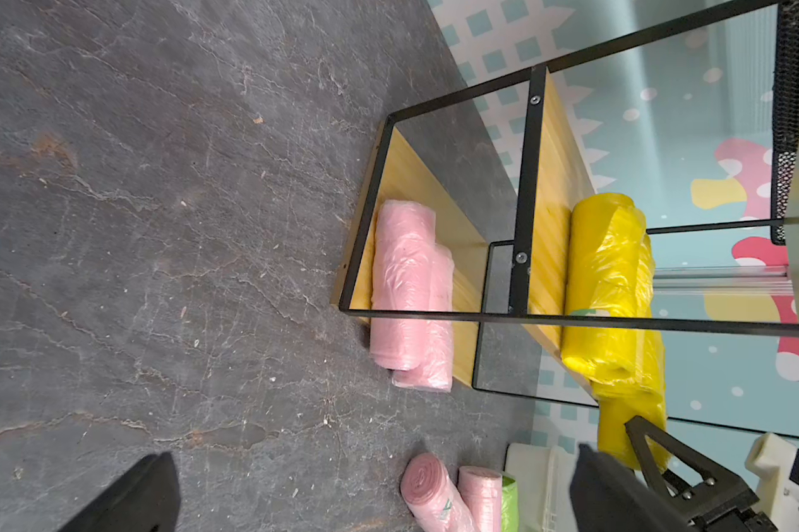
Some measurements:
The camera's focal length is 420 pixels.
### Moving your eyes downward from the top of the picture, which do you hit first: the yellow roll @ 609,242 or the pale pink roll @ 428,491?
the yellow roll

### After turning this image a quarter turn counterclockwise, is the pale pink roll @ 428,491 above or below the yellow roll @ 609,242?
below

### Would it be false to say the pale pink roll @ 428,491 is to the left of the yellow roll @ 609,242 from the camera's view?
no

